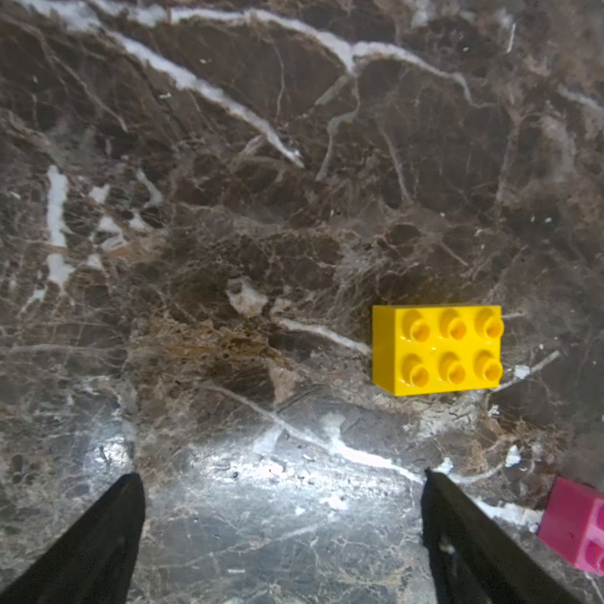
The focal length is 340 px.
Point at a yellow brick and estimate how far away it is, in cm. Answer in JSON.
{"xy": [434, 345], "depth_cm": 13.0}
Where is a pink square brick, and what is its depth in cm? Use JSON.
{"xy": [589, 525], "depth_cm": 15.5}
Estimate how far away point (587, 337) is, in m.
0.173
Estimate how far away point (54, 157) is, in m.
0.119
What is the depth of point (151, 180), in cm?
12.6
